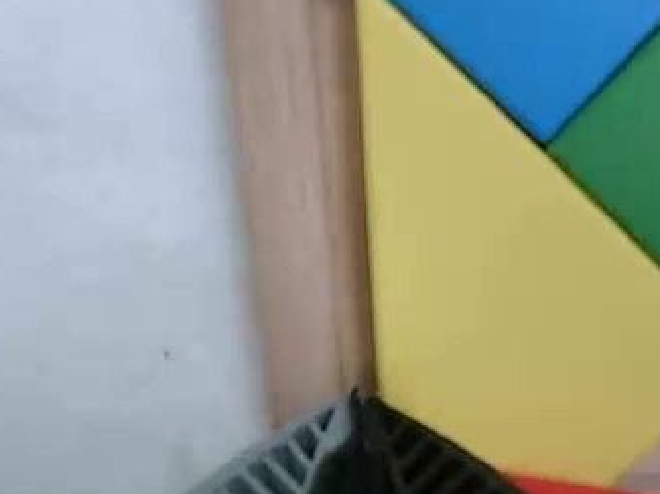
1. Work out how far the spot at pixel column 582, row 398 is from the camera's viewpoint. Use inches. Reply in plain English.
About 4.5in from the camera.
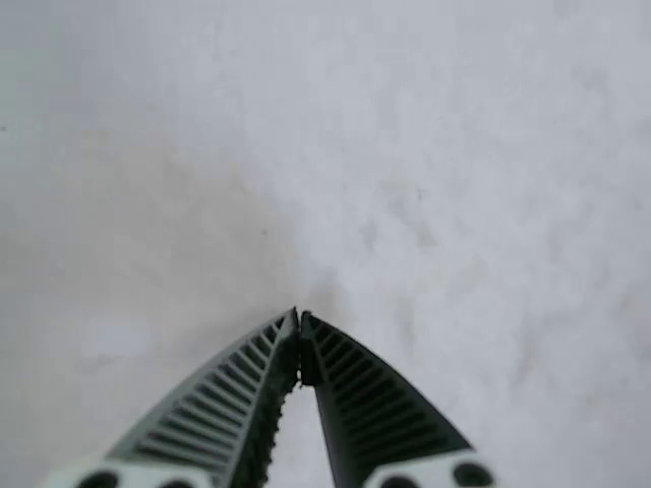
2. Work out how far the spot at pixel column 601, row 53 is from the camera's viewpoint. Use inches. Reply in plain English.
About 4.3in from the camera.
